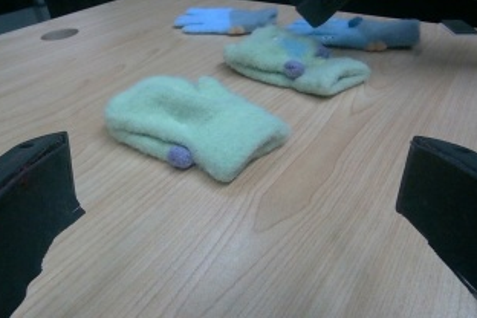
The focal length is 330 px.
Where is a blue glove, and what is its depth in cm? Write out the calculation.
Position in the image: (222, 20)
Edge pixels: (175, 21), (274, 21)
Size in the image = 274 - 175 = 99 px
Actual size ~ 12.8 cm
Depth = focal length * actual size / size in the image = 330 * 12.8 / 99 = 42.7 cm
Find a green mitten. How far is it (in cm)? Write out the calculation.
Position in the image: (185, 121)
Edge pixels: (125, 91), (263, 154)
Size in the image = sqrt((263 - 125)**2 + (154 - 91)**2) = 152 px
Actual size ~ 10.4 cm
Depth = focal length * actual size / size in the image = 330 * 10.4 / 152 = 22.6 cm
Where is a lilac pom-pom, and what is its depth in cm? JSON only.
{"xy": [179, 158], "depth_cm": 19.6}
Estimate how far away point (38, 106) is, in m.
0.28
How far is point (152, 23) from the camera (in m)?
0.46
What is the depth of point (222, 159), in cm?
18.5
